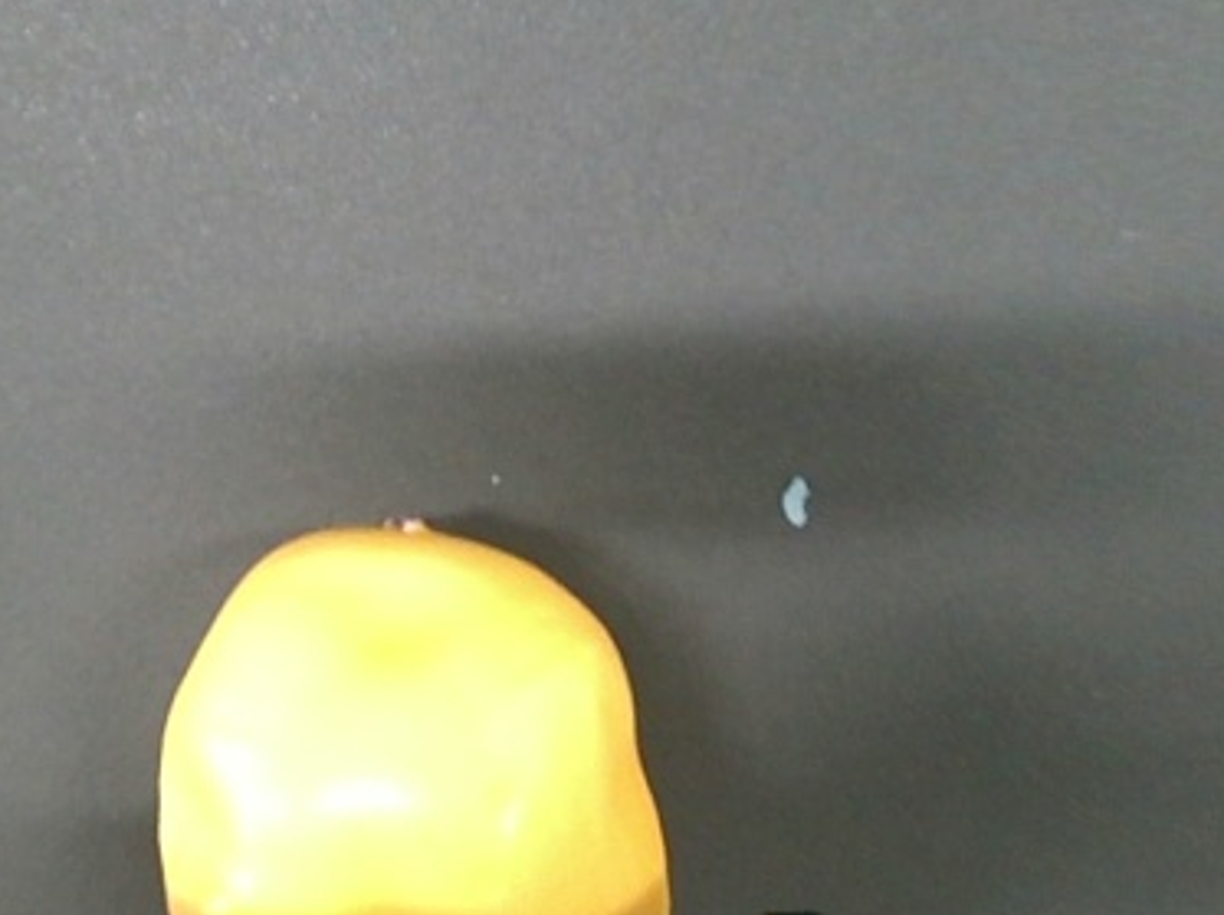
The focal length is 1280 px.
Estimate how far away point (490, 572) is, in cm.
15.8
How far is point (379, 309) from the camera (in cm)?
17.6
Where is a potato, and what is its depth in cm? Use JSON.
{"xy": [415, 867], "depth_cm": 14.3}
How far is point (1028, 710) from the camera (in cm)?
18.6
